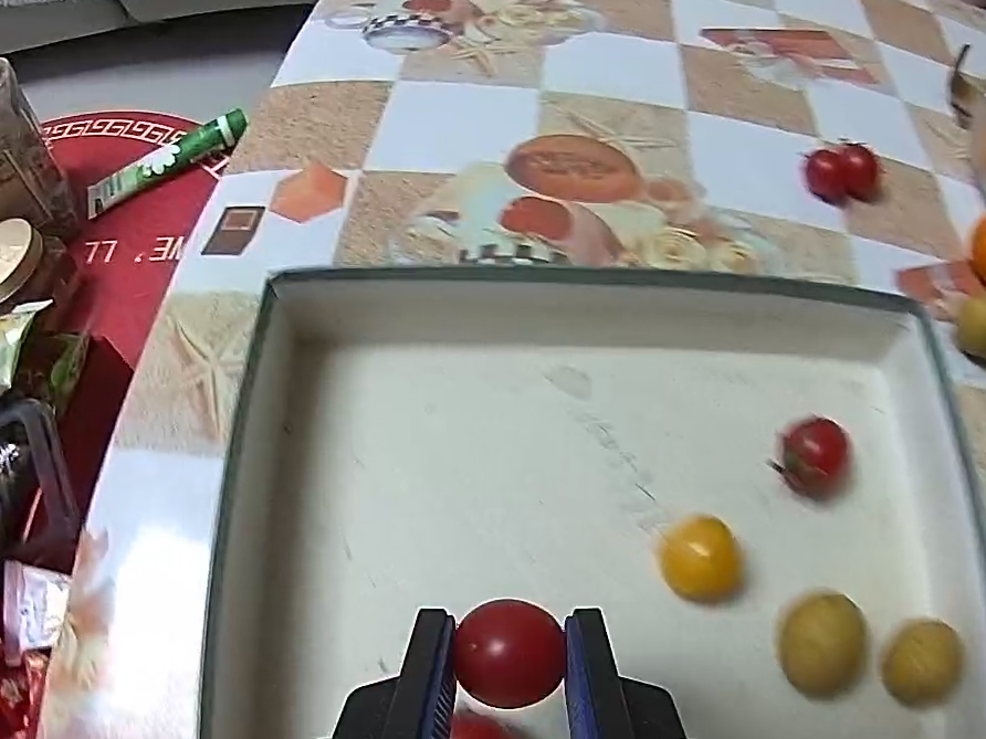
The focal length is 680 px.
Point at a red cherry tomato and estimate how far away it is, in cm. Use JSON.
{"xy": [506, 644], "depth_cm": 11.2}
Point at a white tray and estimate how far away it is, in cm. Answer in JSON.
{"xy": [458, 440], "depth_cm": 19.9}
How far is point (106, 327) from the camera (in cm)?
43.7
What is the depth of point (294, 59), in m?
0.283
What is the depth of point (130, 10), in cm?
92.6
